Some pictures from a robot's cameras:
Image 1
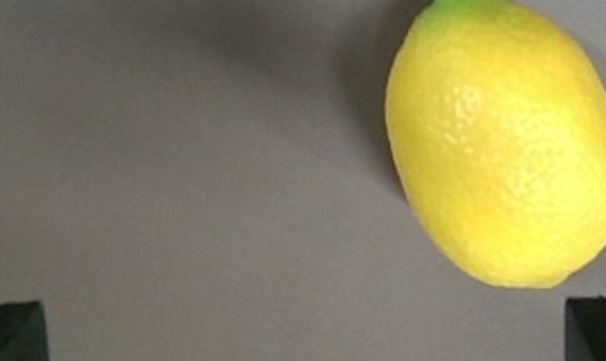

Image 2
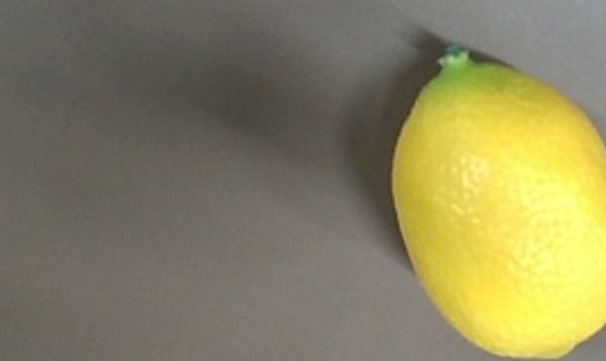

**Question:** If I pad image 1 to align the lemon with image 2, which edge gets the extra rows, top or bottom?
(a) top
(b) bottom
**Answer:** a

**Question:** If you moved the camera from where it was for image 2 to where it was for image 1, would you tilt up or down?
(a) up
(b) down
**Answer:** b

